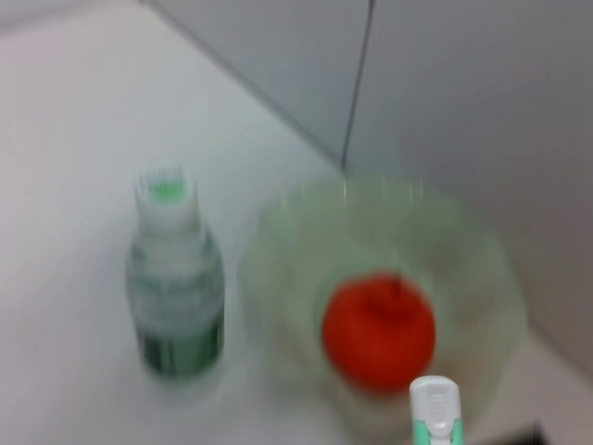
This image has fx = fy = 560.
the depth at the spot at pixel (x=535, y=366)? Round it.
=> About 48 centimeters from the camera.
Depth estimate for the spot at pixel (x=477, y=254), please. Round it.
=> About 48 centimeters from the camera.
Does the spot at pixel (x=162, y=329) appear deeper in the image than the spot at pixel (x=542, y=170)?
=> no
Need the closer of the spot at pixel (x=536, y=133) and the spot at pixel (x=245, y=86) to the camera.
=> The spot at pixel (x=536, y=133) is nearer the lens.
